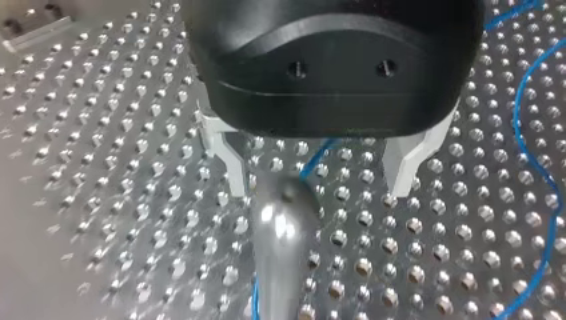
Pixel <127, 39> is at a depth of 299 millimeters.
The nearer to the camera, of pixel <527, 218> and pixel <184, 299>, is pixel <184, 299>.
Measured from the camera, pixel <469, 184> is 250 millimeters away.
Between pixel <82, 40> and pixel <503, 206>, the one more in the foreground is pixel <503, 206>.
